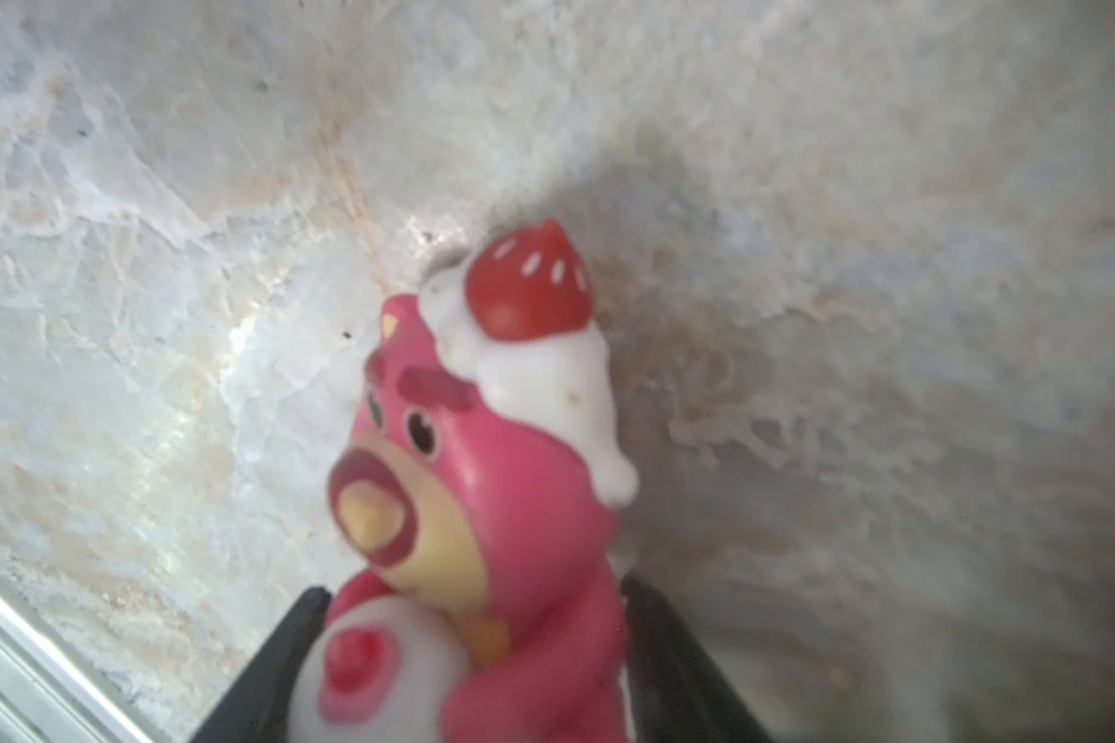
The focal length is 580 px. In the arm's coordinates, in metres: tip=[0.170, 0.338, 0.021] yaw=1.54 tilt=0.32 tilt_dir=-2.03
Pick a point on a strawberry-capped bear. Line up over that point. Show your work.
Strawberry-capped bear: pixel (466, 489)
Where the gripper would land: (490, 576)
Error right in the image ≈ 0.007 m, after correcting for the viewing angle (in raw pixels, the point is left of the landing spot)
Error up in the image ≈ 0.042 m
Image right, in the arm's axes = (cos(yaw), sin(yaw)) = (cos(1.54), sin(1.54)) = (0.031, 1.000)
Image up, in the arm's axes = (-sin(yaw), cos(yaw)) = (-1.000, 0.031)
Move = error right · image right + error up · image up = 0.007 · (0.031, 1.000) + 0.042 · (-1.000, 0.031) = (-0.042, 0.008) m
New position = tip + move = (0.170, 0.338) + (-0.042, 0.008) = (0.128, 0.346) m
Length of the move = √((-0.042)² + 0.008²) = 0.043 m
Lined up before moving (within 0.02 m)? 0.043 ≥ 0.02, so no
